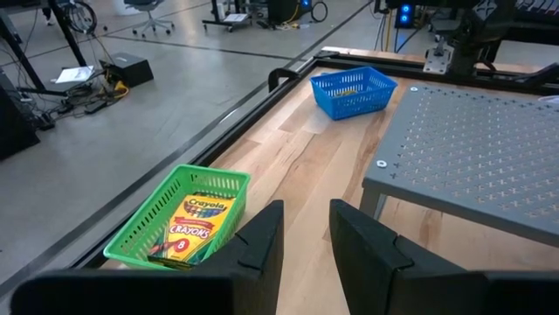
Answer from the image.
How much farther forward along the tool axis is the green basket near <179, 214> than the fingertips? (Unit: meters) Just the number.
0.217
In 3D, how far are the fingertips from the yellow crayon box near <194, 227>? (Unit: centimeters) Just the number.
26.7
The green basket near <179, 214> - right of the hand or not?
No
